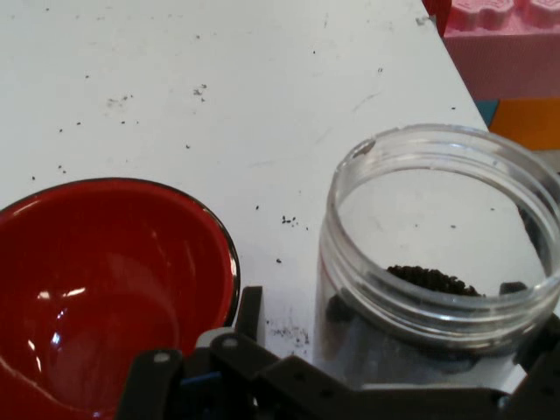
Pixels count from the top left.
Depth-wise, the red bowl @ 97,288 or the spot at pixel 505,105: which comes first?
The red bowl @ 97,288
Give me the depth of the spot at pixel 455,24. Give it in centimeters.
Roughly 94.2 cm
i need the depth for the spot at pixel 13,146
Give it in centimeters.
Roughly 42.4 cm
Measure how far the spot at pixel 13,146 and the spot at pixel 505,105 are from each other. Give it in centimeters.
Roughly 94.8 cm
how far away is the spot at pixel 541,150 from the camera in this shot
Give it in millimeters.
Roughly 1183 mm
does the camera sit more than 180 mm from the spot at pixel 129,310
Yes
